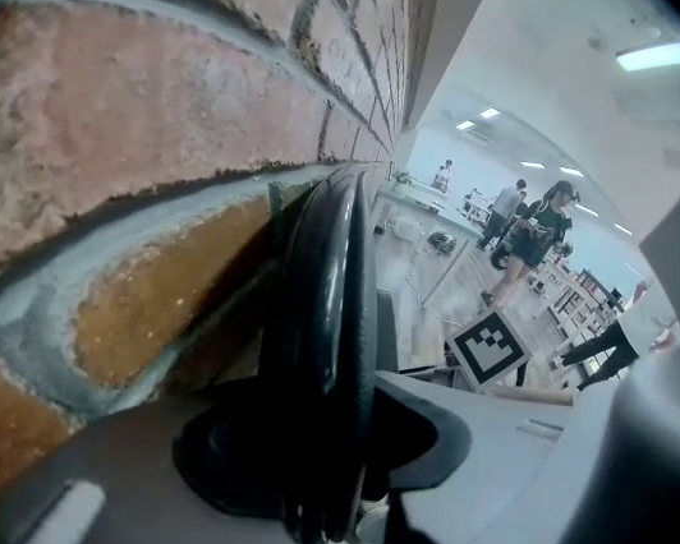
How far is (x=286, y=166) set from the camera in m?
0.103

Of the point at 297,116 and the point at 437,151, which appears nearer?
the point at 297,116

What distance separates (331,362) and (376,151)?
0.550 metres

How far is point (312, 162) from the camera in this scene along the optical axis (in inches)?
5.28

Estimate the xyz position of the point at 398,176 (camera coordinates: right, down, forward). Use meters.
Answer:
(0.427, -0.691, 1.314)

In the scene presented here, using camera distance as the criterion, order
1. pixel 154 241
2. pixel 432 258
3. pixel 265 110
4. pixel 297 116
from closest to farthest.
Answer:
pixel 154 241
pixel 265 110
pixel 297 116
pixel 432 258

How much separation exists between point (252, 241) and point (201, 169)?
0.052 m

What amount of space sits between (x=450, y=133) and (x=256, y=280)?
558.0 cm

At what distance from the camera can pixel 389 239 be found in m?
2.681

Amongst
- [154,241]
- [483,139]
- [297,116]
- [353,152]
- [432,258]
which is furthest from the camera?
[483,139]

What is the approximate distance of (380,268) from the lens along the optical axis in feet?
6.415

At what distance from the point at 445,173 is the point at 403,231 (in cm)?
274.4

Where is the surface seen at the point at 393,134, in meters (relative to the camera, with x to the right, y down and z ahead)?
(0.278, -0.698, 0.863)

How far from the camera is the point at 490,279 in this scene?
9.239ft

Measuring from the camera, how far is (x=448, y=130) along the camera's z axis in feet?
12.218

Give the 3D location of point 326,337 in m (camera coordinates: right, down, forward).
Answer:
(-0.005, 0.026, 0.072)

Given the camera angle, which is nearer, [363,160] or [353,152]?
[353,152]

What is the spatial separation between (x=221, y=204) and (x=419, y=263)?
2.514 m

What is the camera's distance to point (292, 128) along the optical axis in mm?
90

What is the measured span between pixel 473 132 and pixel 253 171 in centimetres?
565.7

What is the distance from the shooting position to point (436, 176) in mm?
4253

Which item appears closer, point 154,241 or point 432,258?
point 154,241

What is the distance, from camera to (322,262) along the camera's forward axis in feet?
0.264
